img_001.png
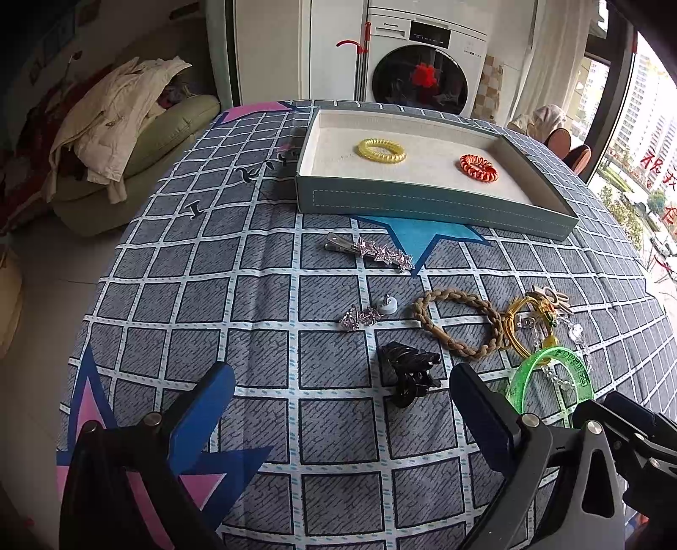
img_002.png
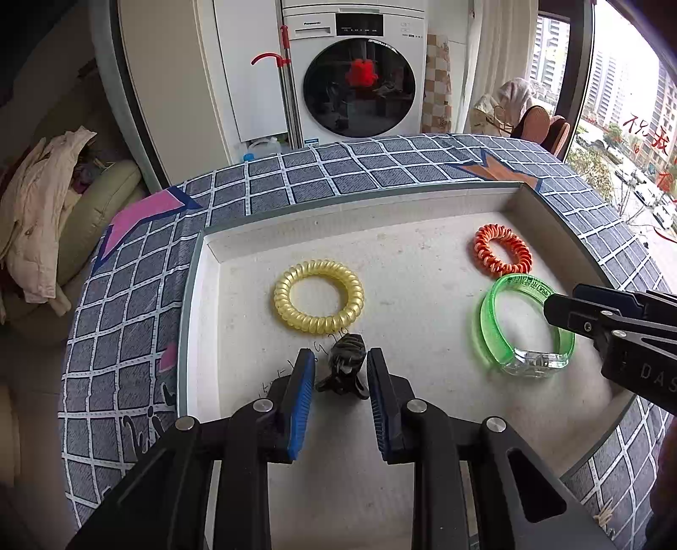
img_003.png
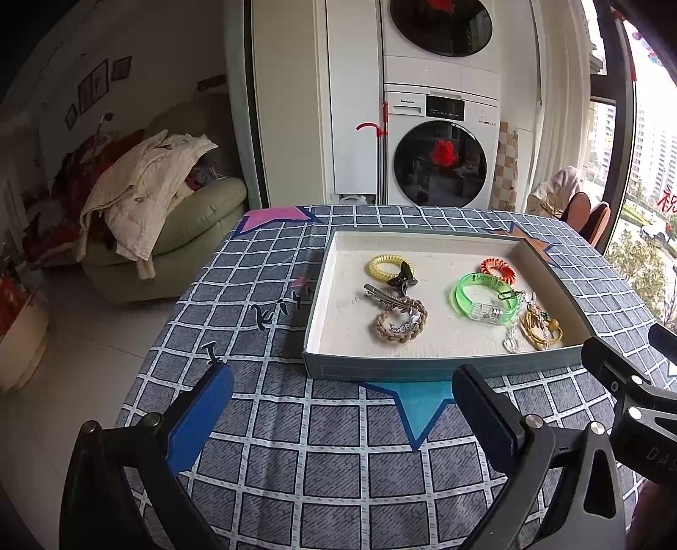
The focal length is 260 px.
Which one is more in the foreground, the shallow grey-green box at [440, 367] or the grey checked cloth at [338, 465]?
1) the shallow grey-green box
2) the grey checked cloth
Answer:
2
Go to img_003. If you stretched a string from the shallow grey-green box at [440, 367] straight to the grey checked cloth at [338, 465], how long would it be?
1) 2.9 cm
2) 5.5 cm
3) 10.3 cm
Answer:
3
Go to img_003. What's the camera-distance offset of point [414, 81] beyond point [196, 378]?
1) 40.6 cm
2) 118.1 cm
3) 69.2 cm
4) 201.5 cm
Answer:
3
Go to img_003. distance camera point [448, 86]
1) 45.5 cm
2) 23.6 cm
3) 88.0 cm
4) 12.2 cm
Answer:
3
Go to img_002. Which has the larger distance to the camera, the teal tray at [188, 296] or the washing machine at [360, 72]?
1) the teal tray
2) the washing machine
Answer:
2
